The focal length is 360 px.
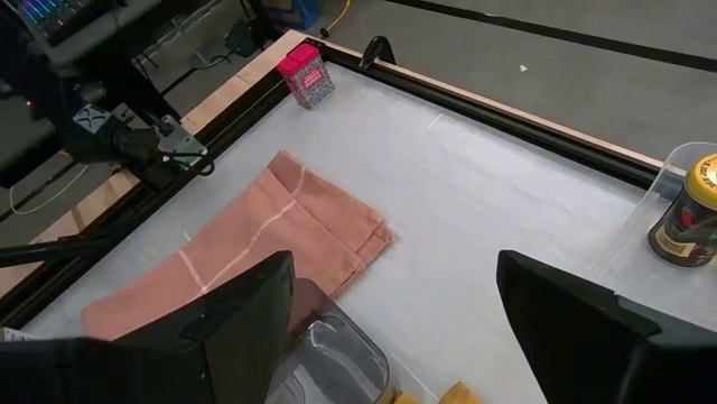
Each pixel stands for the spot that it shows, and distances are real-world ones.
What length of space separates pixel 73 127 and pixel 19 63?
8.6cm

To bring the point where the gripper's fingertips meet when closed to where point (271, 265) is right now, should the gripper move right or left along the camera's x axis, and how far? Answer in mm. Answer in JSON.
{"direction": "left", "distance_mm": 34}

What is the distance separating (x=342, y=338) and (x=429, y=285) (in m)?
0.111

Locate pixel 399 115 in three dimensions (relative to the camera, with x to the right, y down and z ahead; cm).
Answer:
(5.5, -13.6, 56.3)

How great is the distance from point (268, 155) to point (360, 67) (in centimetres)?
22.1

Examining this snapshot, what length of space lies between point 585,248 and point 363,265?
23.7 cm

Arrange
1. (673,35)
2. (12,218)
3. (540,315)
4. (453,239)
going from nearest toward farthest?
(540,315) < (453,239) < (673,35) < (12,218)

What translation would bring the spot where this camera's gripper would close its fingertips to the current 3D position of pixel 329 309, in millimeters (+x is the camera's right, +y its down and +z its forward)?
(-49, 101, 303)

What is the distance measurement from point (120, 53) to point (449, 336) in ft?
2.821

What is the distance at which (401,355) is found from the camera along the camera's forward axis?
36.9 centimetres

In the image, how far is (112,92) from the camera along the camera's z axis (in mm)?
759

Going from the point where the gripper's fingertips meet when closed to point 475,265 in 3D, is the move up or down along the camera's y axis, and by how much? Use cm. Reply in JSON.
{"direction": "down", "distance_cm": 4.9}

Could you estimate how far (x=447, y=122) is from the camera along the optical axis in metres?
0.524

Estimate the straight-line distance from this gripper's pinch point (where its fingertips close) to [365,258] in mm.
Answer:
329

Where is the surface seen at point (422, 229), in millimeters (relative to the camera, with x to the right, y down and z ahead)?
(71, 31, 441)

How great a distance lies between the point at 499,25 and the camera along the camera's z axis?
197.6cm

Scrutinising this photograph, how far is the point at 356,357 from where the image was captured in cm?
38.0

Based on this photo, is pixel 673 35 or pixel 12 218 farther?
pixel 12 218

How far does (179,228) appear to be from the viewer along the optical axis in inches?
22.30

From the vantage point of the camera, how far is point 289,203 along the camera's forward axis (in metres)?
0.510

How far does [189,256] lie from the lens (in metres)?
0.515

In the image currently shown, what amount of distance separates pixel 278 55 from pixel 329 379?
0.650m

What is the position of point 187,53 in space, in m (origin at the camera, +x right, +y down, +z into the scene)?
(-1.421, -1.209, 2.913)

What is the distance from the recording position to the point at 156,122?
28.02 inches

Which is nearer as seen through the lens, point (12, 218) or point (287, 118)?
point (287, 118)

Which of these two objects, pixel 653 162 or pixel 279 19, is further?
pixel 279 19

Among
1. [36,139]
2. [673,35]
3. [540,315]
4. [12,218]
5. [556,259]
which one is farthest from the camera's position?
[12,218]
